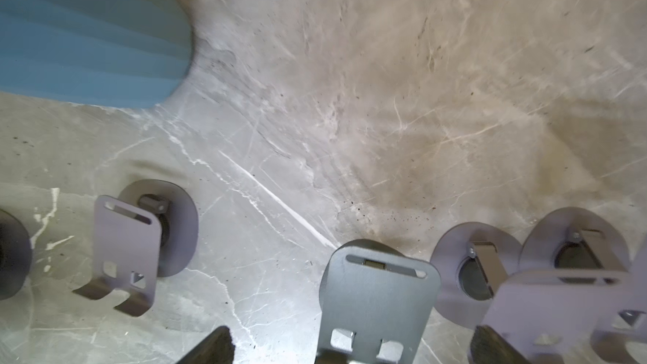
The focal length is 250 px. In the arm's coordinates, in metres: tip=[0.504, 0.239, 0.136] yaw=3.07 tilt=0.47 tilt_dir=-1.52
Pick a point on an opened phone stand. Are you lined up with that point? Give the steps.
Opened phone stand: pixel (377, 305)
Spot straight below the gripper: (354, 298)
Gap right in the image: about 0.012 m
Gap up in the image: about -0.004 m
Image right, in the arm's axes = (cos(yaw), sin(yaw)) = (cos(3.07), sin(3.07)) = (-0.997, 0.072)
Image up, in the arm's axes = (-sin(yaw), cos(yaw)) = (-0.072, -0.997)
Move = gap right * image right + gap up * image up = 0.012 * (-0.997, 0.072) + (-0.004) * (-0.072, -0.997) = (-0.012, 0.005) m
New position = tip + move = (0.504, 0.239) + (-0.012, 0.005) = (0.492, 0.244) m
Length of the move = sqrt((-0.012)^2 + 0.005^2) = 0.013 m
Lined up (within 0.02 m)? 0.013 < 0.02, so yes
